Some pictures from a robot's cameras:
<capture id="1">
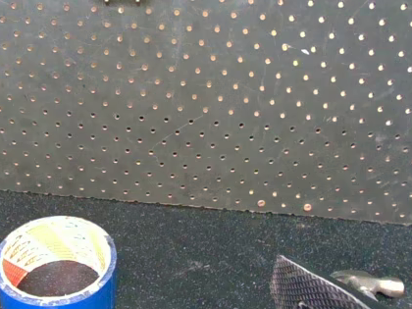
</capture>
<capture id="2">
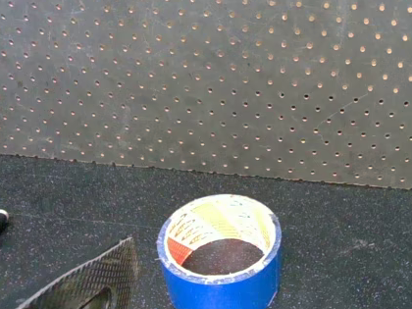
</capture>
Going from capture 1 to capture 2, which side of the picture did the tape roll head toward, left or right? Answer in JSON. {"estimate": "right"}
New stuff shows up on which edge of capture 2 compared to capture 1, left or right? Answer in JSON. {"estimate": "left"}
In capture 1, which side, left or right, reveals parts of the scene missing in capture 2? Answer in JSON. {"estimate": "right"}
